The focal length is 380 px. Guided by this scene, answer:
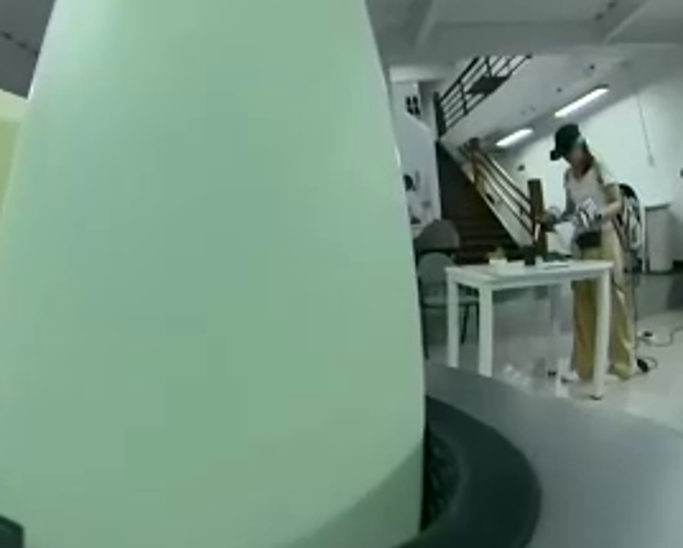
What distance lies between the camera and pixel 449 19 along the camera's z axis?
10.785 feet

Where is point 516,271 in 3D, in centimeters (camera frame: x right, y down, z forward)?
(98.8, 1.7, 230.9)

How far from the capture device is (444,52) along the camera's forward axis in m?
3.532

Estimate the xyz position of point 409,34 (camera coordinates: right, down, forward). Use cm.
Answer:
(78.3, -218.9, 334.5)

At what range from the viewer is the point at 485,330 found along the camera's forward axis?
218.7 centimetres

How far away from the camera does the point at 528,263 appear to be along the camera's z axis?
8.023 feet

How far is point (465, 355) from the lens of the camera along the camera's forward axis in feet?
10.866

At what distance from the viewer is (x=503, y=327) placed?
3.966m

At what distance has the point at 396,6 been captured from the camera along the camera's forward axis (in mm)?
2965

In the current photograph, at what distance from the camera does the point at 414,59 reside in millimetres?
3581

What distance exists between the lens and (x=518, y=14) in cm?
326.1
